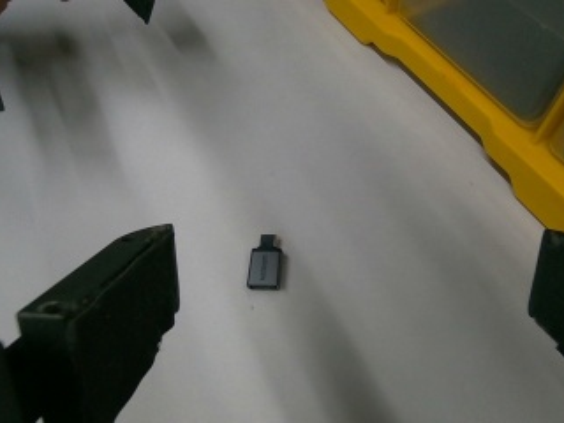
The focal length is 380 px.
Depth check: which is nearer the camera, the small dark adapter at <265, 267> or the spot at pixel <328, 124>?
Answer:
The closer one is the small dark adapter at <265, 267>.
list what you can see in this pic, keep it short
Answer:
small usb adapter, yellow case, dark gripper jaws, white surface
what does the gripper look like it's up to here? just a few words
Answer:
probably picking up a small adapter
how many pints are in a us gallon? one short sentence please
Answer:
there are 8 pints in a us gallon.
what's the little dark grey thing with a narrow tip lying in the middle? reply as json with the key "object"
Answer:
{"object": "usb adapter"}
